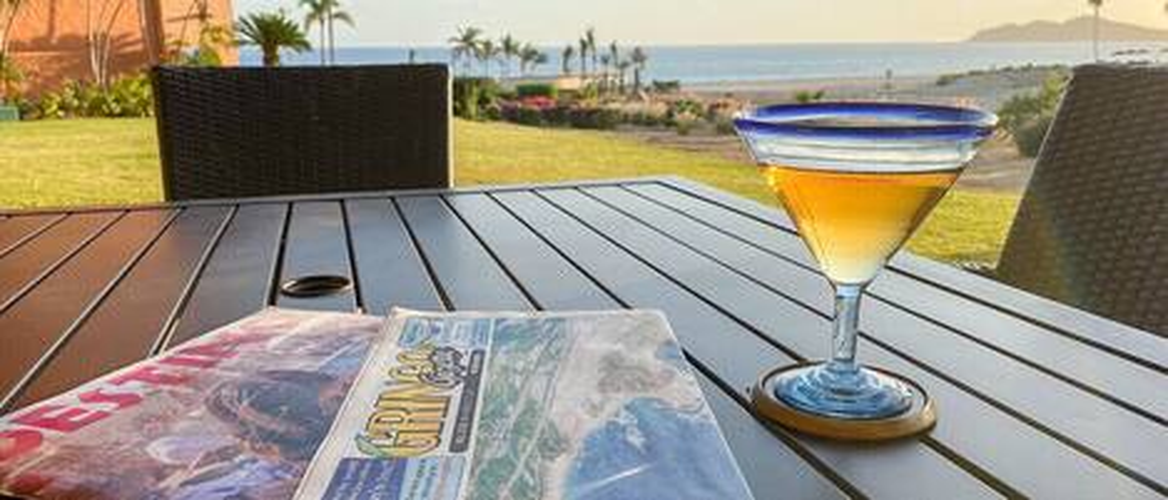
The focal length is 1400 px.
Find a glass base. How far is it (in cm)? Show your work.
Location: (843, 391)
Opposite edges: (775, 384), (910, 399)
Size in the image = sqrt((910 - 775)**2 + (399 - 384)**2) = 136 px
Real size ~ 7.4 cm
Distance from the camera = focal length * real size / size in the image = 1400 * 7.4 / 136 = 76.2 cm
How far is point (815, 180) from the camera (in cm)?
71.8
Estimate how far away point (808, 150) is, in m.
0.710
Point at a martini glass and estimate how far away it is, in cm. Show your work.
Location: (855, 235)
Opposite edges: (838, 436), (867, 103)
Size in the image = sqrt((867 - 838)**2 + (436 - 103)**2) = 334 px
Real size ~ 17.3 cm
Distance from the camera = focal length * real size / size in the image = 1400 * 17.3 / 334 = 72.5 cm
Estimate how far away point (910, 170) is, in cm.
70.3
